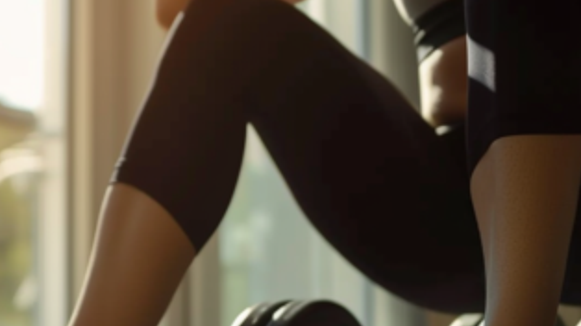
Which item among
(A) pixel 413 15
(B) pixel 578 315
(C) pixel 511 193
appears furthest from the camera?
(B) pixel 578 315

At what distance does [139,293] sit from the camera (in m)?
1.24

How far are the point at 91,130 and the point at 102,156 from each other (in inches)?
2.4

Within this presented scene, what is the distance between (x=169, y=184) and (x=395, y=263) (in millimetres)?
303

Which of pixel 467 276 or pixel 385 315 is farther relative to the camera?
pixel 385 315

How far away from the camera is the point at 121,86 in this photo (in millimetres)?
2940

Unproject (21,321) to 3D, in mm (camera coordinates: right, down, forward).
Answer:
(-854, 502, 4159)

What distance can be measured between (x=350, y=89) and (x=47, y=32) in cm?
168

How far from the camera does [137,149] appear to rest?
1.26m

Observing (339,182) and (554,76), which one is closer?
(554,76)

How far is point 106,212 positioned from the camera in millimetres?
1264

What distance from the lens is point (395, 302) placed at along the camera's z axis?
334cm

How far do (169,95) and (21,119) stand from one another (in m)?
1.72

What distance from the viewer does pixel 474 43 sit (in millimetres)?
1111

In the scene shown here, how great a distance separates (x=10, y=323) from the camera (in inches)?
163

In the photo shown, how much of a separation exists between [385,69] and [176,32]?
212 centimetres

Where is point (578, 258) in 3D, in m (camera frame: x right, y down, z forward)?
(0.28, 0.09, 1.32)

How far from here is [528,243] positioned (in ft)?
3.47

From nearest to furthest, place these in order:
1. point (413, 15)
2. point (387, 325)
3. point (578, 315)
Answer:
point (413, 15) < point (578, 315) < point (387, 325)

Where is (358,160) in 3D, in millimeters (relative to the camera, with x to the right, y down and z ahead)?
(68, -2, 1372)

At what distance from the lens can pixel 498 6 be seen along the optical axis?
1088 mm

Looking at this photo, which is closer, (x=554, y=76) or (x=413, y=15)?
(x=554, y=76)

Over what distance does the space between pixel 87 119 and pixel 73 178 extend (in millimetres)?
132
